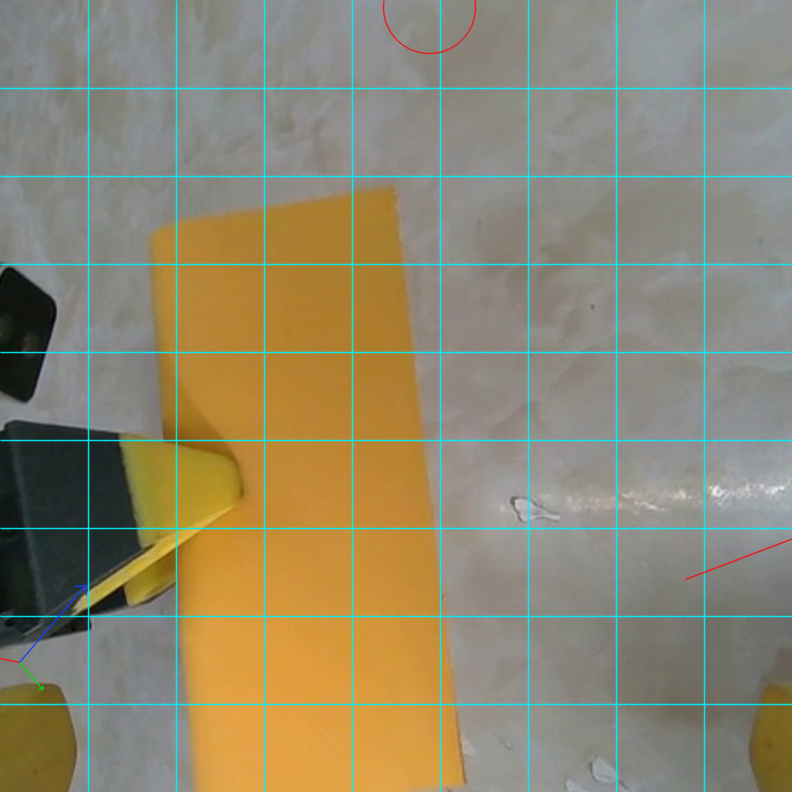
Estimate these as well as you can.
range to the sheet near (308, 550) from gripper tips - 14.6 centimeters
